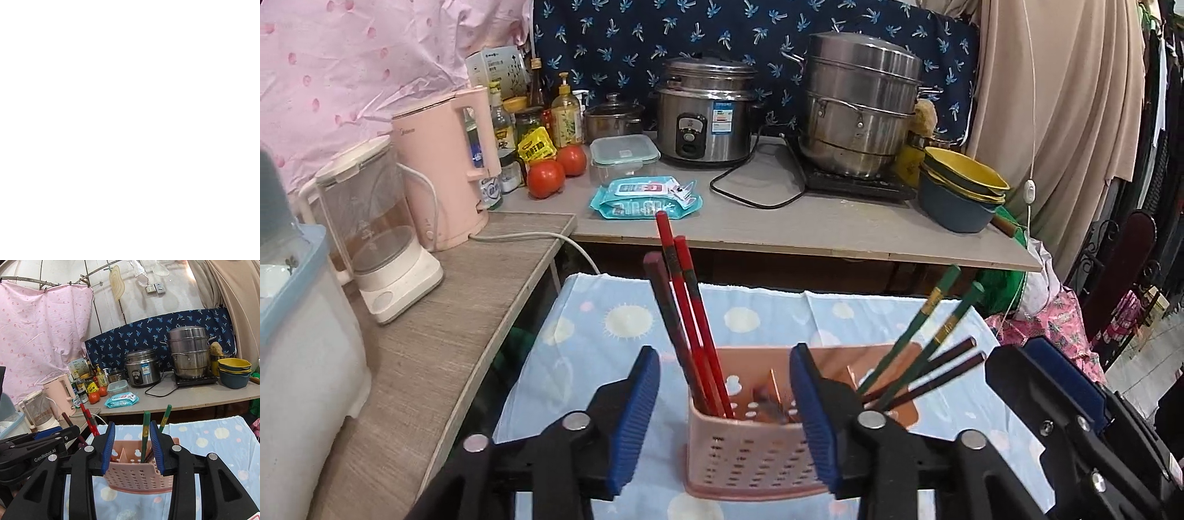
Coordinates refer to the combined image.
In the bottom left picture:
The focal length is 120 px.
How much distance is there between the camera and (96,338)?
1.152 m

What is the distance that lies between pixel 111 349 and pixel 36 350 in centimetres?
70.3

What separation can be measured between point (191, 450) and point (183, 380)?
0.493 m

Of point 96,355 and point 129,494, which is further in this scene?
point 96,355

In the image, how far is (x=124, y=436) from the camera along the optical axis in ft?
1.547

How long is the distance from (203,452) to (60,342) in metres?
1.202

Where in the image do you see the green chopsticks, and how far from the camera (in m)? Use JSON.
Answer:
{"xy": [144, 436], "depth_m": 0.164}

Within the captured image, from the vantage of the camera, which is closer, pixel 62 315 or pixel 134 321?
pixel 62 315

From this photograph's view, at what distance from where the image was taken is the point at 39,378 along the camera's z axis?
698 millimetres

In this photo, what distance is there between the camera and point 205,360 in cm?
64.9

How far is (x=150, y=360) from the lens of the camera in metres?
0.845

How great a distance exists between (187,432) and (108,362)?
1042 mm

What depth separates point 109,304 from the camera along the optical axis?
3.526ft

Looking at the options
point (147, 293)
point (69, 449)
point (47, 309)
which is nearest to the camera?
point (69, 449)

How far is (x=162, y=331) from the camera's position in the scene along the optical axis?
959 mm

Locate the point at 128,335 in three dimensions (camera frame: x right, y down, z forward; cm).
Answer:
(-1.7, -49.6, 105.7)

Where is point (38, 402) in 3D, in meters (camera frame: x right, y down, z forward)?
(-0.584, 0.075, 0.635)

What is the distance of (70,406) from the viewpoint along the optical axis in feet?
2.275
